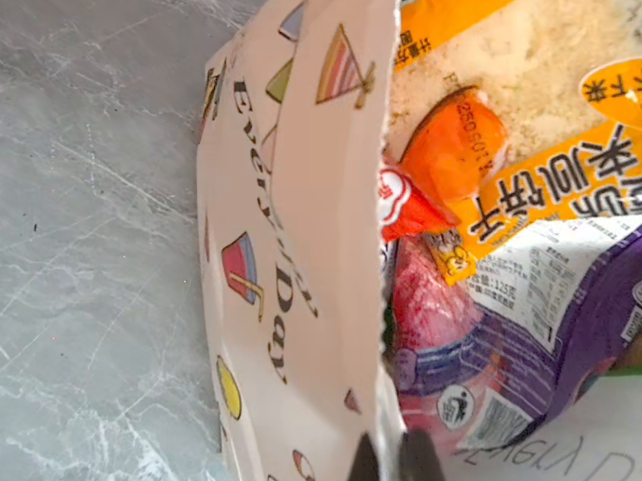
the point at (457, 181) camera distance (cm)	14.7
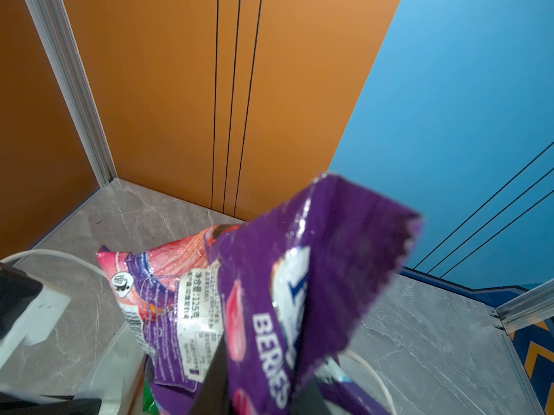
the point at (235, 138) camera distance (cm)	53.4
